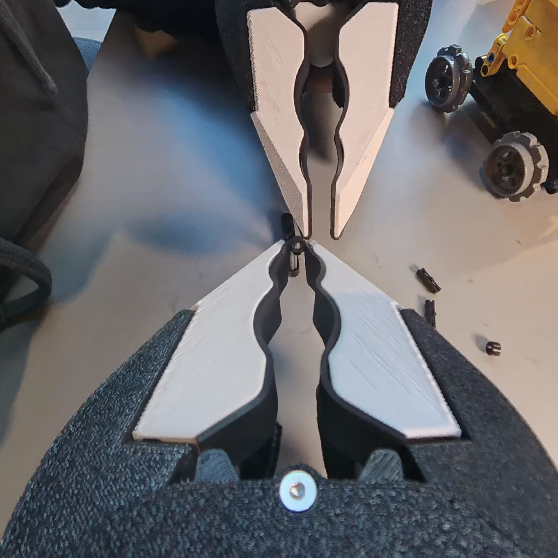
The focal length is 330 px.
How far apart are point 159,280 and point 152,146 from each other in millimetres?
105

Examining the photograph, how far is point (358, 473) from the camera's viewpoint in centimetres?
15.0

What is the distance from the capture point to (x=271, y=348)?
177 millimetres

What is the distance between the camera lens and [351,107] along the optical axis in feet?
0.478

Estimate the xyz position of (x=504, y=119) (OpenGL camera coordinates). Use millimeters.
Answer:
(142, 101, -197)

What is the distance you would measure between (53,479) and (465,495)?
0.069 meters

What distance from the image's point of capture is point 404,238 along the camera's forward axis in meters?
0.196

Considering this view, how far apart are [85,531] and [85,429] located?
0.062 ft

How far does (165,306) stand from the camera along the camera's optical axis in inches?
7.54

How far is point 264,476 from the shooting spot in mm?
154

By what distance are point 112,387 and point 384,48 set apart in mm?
161

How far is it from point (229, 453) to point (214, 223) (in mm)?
161

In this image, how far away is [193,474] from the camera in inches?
2.47

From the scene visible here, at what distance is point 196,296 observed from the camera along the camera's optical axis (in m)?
0.192

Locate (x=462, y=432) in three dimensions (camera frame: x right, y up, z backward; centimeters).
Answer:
(3.6, -3.0, -6.2)

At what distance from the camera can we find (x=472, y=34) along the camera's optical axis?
0.863 ft

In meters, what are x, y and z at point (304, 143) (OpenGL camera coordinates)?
(0.013, 0.066, -0.157)
